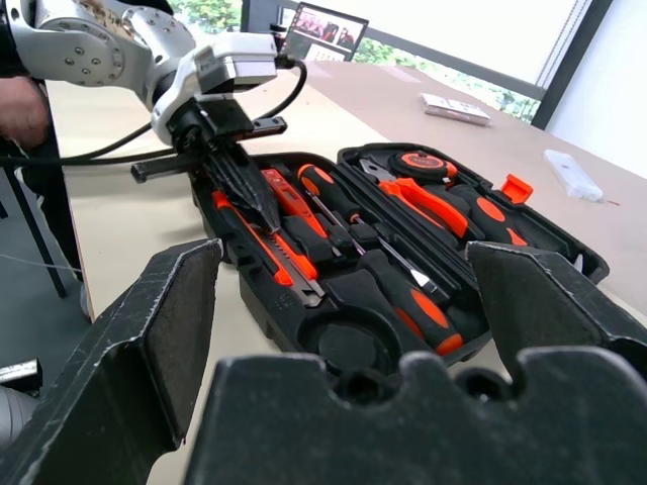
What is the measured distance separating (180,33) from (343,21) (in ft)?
2.842

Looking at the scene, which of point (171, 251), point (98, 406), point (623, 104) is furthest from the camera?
point (623, 104)

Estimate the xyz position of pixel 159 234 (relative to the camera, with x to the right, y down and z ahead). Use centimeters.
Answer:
(-12.2, -0.5, 30.3)

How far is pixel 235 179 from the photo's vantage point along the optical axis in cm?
28.7

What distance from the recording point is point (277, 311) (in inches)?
8.86

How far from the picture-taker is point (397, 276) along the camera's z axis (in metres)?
0.262

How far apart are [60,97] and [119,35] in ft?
0.770

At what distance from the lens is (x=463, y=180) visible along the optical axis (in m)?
0.410

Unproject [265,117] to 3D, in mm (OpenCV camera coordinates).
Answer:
(-47, -109, 348)

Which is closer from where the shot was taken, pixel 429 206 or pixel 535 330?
pixel 535 330

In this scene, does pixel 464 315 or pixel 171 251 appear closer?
pixel 171 251

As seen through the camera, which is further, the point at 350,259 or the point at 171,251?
the point at 350,259

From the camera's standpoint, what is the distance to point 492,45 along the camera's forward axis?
86.8 centimetres

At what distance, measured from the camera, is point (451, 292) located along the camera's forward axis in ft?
0.885

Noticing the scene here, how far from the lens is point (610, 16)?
0.742m

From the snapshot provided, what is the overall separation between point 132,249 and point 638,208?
0.617 m

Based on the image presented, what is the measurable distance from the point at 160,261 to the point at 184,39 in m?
0.290

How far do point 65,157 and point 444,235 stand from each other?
342 millimetres

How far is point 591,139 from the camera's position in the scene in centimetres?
78.1

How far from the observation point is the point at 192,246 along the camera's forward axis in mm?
87

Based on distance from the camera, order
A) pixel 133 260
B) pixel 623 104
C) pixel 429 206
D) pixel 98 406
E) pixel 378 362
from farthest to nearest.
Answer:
1. pixel 623 104
2. pixel 429 206
3. pixel 133 260
4. pixel 378 362
5. pixel 98 406

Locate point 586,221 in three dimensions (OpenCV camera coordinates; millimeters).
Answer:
(318, -23, 468)

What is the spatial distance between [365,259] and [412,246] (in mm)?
47
